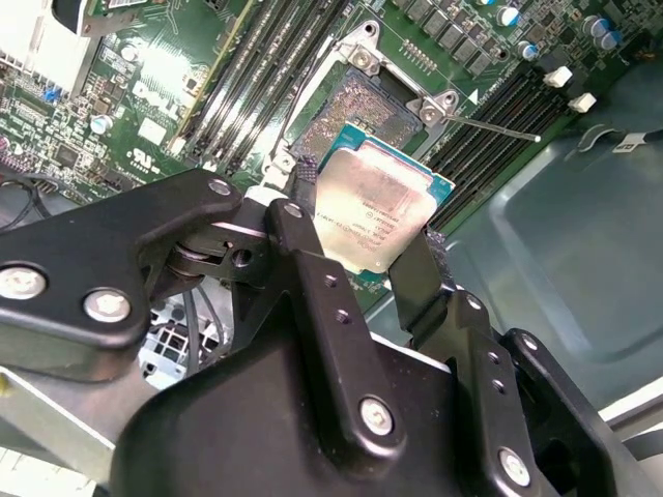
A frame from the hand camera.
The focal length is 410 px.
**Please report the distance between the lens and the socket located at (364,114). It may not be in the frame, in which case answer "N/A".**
0.225m

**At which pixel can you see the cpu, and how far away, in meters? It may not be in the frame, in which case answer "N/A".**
(379,202), 0.143m

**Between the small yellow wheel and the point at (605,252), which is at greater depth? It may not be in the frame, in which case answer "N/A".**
N/A

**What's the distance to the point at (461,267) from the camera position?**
0.245m

